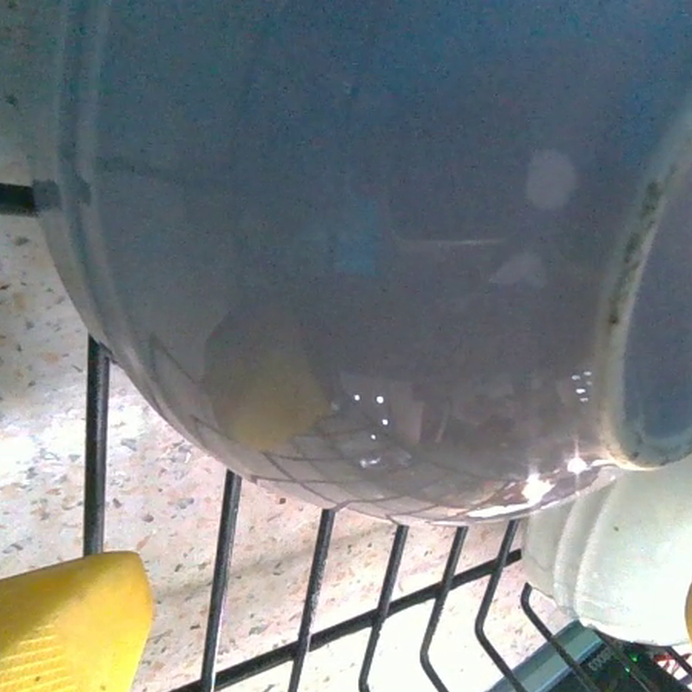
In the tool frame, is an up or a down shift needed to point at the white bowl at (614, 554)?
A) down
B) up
A)
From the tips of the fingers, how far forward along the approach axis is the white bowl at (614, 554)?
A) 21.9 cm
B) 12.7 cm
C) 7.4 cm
C)
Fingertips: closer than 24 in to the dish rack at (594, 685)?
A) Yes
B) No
A)
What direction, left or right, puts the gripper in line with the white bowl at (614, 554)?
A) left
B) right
B)
